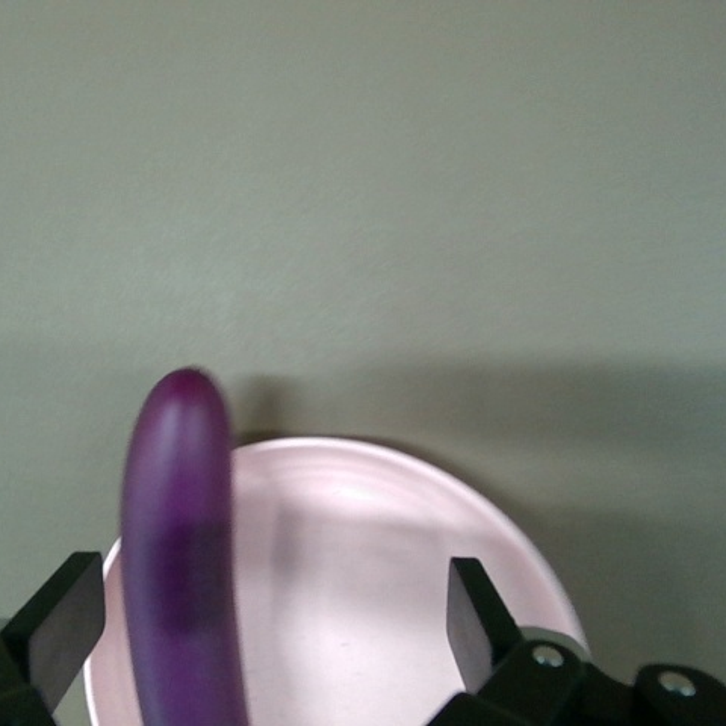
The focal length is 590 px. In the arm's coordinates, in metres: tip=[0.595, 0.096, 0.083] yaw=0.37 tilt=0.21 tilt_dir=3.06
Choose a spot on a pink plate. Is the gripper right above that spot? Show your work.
Pink plate: pixel (354, 560)
Going straight down, the gripper lands at: (324, 520)
Offset right in the image ≈ 0.012 m
Offset up in the image ≈ -0.016 m
Image right, in the arm's axes = (cos(yaw), sin(yaw)) = (cos(0.37), sin(0.37)) = (0.932, 0.362)
Image up, in the arm's axes = (-sin(yaw), cos(yaw)) = (-0.362, 0.932)
Move = offset right · image right + offset up · image up = 0.012 · (0.932, 0.362) + (-0.016) · (-0.362, 0.932) = (0.017, -0.011) m
New position = tip + move = (0.595, 0.096) + (0.017, -0.011) = (0.612, 0.085) m
Distance to move = √(0.017² + (-0.011)²) = 0.02025 m
Lined up (within 0.02 m)? 0.02025 ≥ 0.02, so no
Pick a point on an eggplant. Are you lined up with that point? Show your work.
Eggplant: pixel (183, 545)
Going straight down, the gripper lands at: (324, 520)
Offset right in the image ≈ -0.036 m
Offset up in the image ≈ 0.006 m (measured parallel to the ground, though from here the point appears below the landing spot)
Image right, in the arm's axes = (cos(yaw), sin(yaw)) = (cos(0.37), sin(0.37)) = (0.932, 0.362)
Image up, in the arm's axes = (-sin(yaw), cos(yaw)) = (-0.362, 0.932)
Move = offset right · image right + offset up · image up = -0.036 · (0.932, 0.362) + 0.006 · (-0.362, 0.932) = (-0.036, -0.007) m
New position = tip + move = (0.595, 0.096) + (-0.036, -0.007) = (0.559, 0.089) m
Distance to move = √((-0.036)² + (-0.007)²) = 0.037 m
Lined up (within 0.02 m)? 0.037 ≥ 0.02, so no
